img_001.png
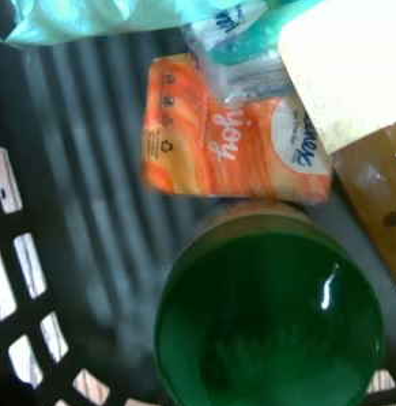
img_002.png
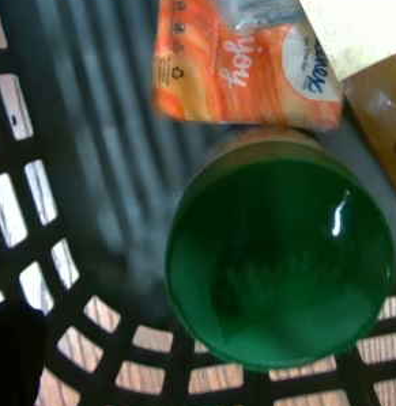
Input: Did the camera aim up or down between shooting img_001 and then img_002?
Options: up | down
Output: down
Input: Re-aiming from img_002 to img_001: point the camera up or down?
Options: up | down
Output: up
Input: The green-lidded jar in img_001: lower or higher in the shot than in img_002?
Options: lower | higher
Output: lower
